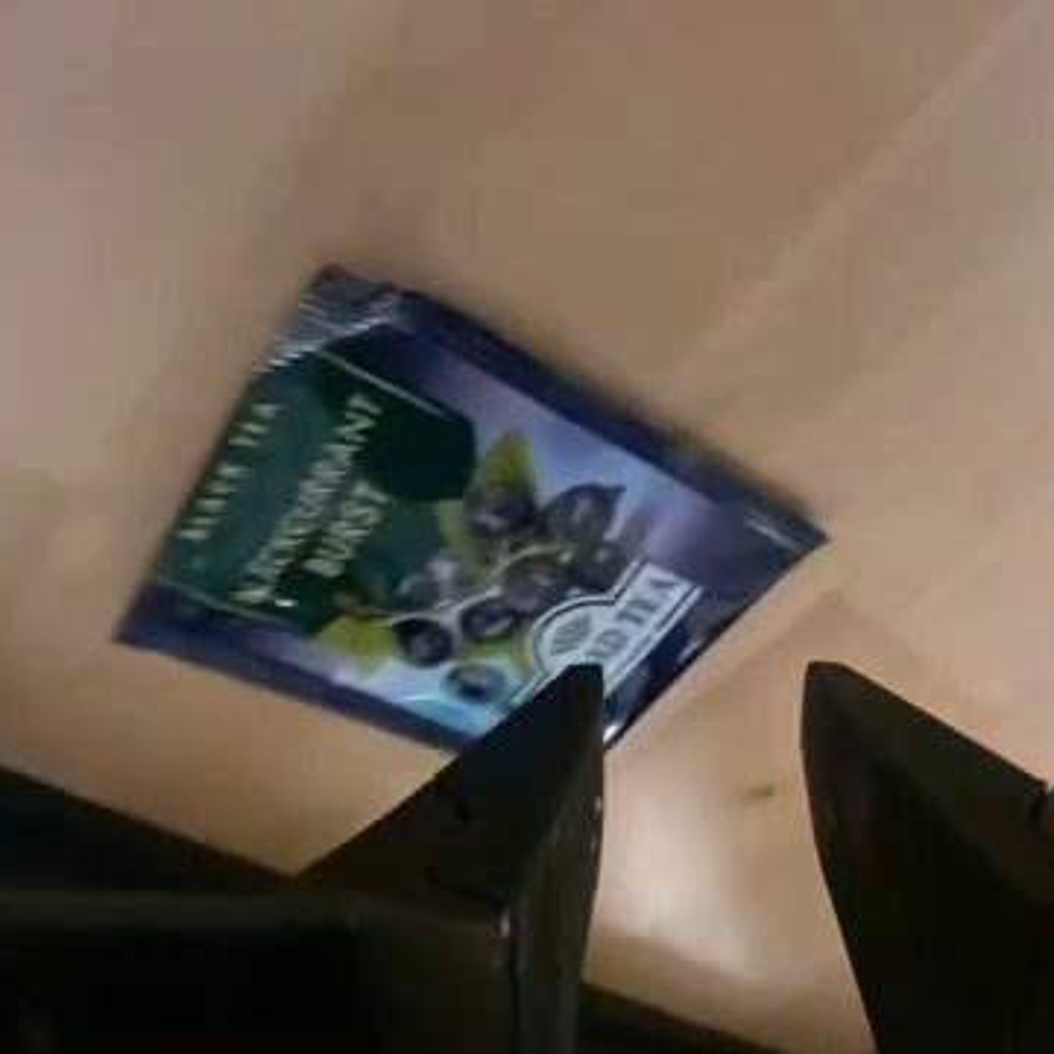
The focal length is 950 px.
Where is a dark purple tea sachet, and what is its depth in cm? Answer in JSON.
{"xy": [452, 537], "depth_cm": 12.8}
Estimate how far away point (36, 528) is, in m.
0.124
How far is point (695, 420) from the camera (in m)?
0.122
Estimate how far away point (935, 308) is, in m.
0.115
